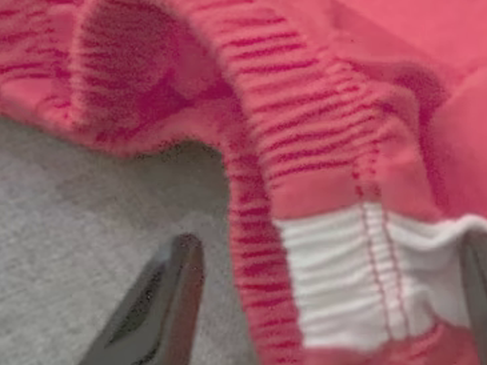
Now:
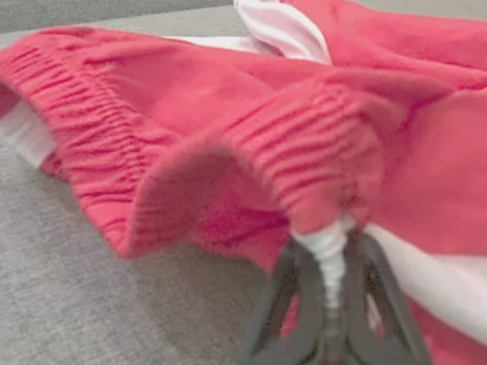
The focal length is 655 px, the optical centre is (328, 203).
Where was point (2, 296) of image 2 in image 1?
out of view
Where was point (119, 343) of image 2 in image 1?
out of view
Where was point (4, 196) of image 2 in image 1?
out of view
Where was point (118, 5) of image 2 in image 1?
out of view
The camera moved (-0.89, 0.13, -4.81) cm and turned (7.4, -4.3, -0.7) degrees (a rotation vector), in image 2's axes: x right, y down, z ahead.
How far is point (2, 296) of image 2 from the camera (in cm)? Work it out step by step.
In image 1: out of view, so can't triangulate
Depth by eye ≈ 16.1 cm
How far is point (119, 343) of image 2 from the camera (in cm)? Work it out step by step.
In image 1: out of view, so can't triangulate
Depth by eye ≈ 15.6 cm
